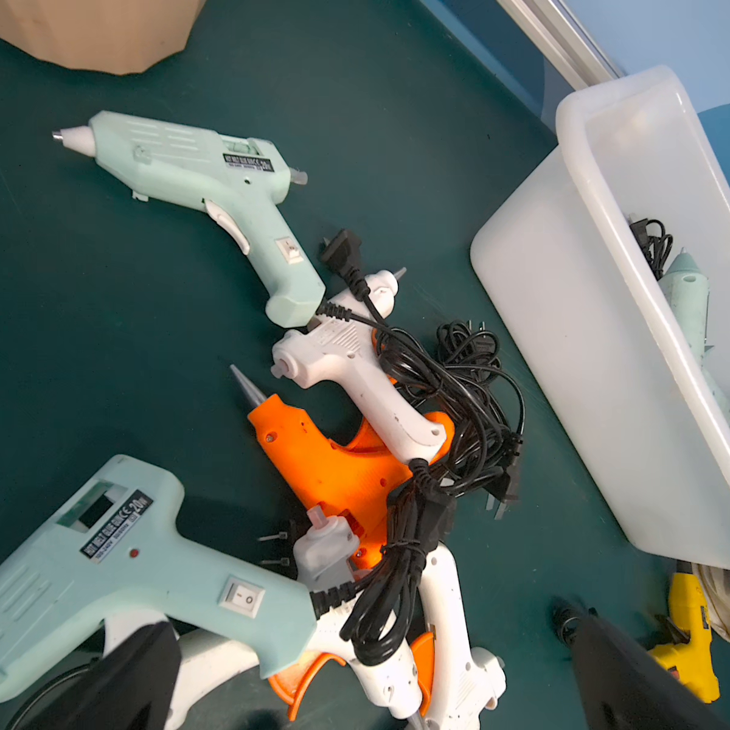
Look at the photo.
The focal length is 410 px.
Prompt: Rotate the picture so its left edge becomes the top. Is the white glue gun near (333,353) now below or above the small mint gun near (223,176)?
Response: below

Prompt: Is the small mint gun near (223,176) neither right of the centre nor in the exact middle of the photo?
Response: yes

